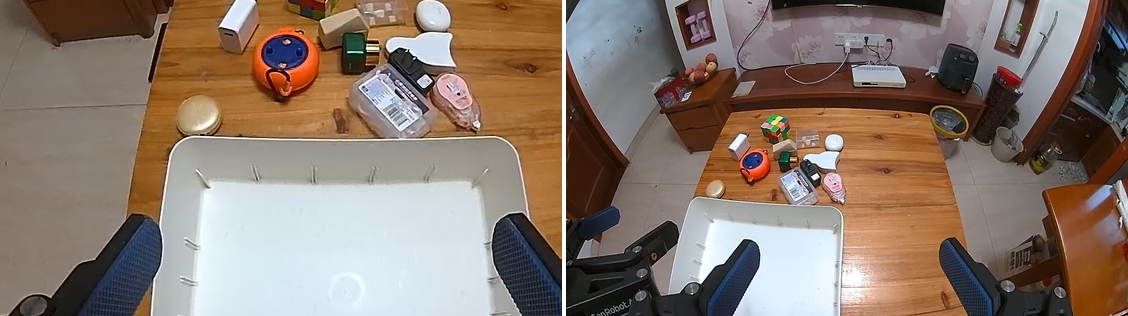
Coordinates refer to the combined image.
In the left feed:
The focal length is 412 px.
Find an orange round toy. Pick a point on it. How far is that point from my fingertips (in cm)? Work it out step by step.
Where the fingertips would meet: pixel (322, 210), depth ≈ 13.1 cm
Orange round toy: pixel (284, 56), depth ≈ 49.5 cm
Forward = object depth - fingertip depth = 49.5 - 13.1 = 36.4 cm
Right of the fingertips ≈ -4.6 cm
Down from the fingertips ≈ -9.1 cm
Straight-line distance = sqrt(forward^2 + right^2 + down^2) = sqrt(36.4^2 + (-4.6)^2 + (-9.1)^2) = 37.8 cm
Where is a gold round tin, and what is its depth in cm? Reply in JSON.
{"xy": [200, 116], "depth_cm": 48.6}
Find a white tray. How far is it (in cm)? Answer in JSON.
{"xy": [511, 181], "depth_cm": 36.9}
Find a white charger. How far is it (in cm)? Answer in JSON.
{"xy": [237, 26], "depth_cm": 51.5}
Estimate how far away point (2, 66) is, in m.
1.383
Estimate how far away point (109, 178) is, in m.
1.139
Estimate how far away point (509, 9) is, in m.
0.589
